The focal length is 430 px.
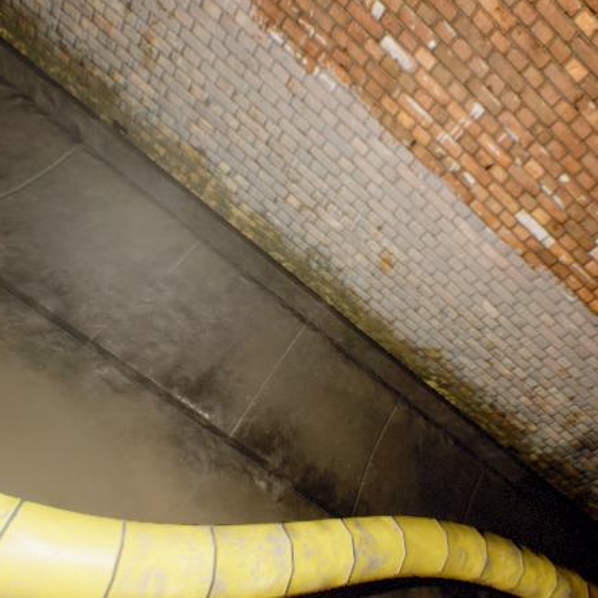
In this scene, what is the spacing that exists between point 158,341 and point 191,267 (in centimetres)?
80

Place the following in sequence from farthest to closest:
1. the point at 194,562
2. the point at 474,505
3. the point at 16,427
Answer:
1. the point at 474,505
2. the point at 16,427
3. the point at 194,562

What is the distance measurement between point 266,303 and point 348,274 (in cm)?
84

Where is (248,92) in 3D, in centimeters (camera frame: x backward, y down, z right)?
(-360, -159, -37)

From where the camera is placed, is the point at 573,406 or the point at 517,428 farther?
the point at 517,428

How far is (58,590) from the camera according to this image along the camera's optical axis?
1.87m

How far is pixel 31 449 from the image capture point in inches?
110

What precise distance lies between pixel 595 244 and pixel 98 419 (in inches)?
153

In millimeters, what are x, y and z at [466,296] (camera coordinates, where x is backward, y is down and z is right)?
(-3748, -11, 1520)

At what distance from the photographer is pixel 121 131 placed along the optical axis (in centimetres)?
417

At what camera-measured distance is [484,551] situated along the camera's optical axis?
3.21 m

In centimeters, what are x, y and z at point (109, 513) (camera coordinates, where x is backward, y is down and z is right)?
(-275, 136, -118)

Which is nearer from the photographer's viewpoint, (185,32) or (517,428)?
(185,32)

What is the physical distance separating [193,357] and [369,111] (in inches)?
94.3

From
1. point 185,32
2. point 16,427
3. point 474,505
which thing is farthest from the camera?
point 474,505

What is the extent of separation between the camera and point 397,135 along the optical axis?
10.9ft

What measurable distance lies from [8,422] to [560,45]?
411 centimetres

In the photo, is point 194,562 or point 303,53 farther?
point 303,53

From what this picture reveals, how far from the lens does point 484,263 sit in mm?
3547

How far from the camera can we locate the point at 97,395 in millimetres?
3234

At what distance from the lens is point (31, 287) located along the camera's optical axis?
340 cm

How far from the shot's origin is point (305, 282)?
4.27 m

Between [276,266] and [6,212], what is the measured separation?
2.12 metres
